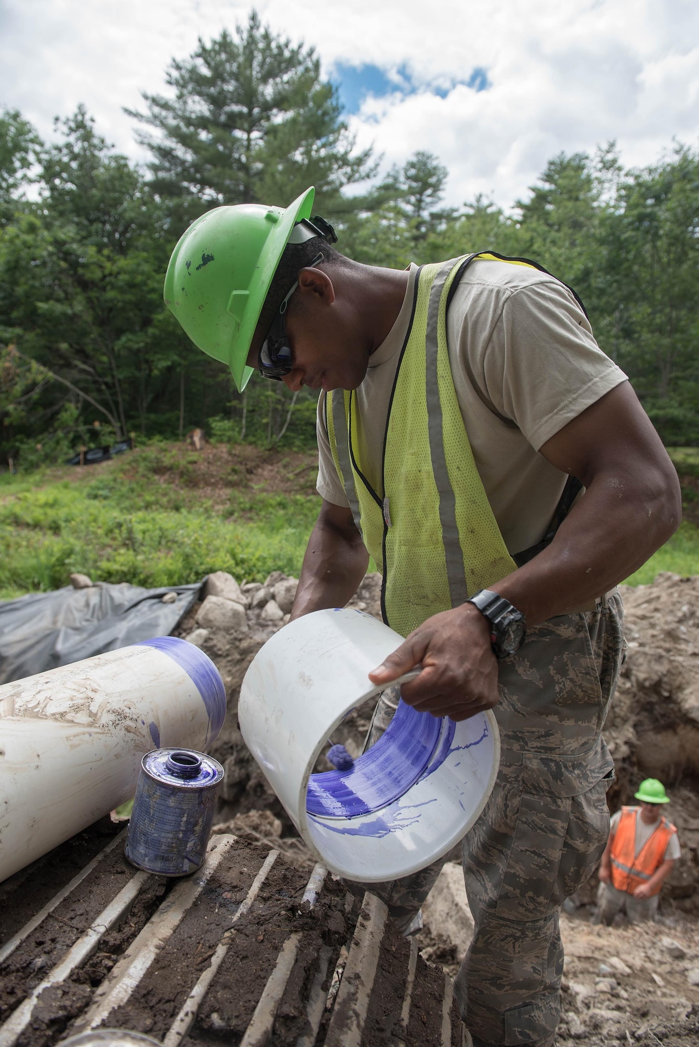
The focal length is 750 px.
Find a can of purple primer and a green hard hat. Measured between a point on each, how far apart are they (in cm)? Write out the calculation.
Can of purple primer: at (173, 811), depth ≈ 91.8 cm
Green hard hat: at (228, 276), depth ≈ 96.3 cm
Offset across the image ≈ 66.9 cm
Depth offset = 96.3 − 91.8 = 4.5 cm
Distance = √(offset across the image² + depth offset²) = √(66.9² + 4.5²) = 67.1 cm
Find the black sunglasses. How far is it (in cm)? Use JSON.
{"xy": [278, 339], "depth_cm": 97.0}
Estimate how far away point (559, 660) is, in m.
0.934
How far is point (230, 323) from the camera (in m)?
0.988
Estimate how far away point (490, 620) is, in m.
0.753
